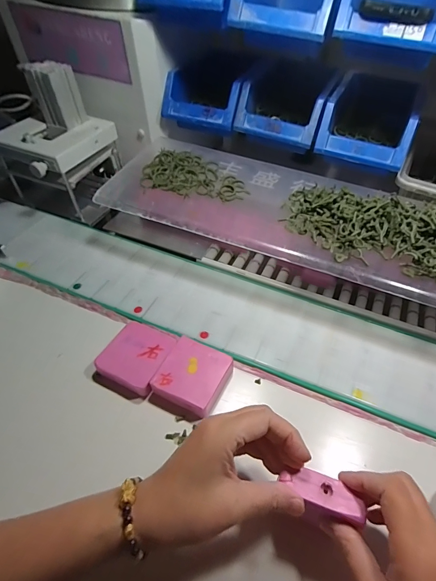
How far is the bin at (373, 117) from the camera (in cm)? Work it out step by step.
Edge pixels: (325, 109), (415, 132)
Physical span ≈ 13.8 cm
Apparent span = sqrt((415 - 325)^2 + (132 - 109)^2) = 93 px
Focal length ≈ 340 px
Depth = focal length * physical span / apparent span = 340 * 13.8 / 93 = 50.5 cm
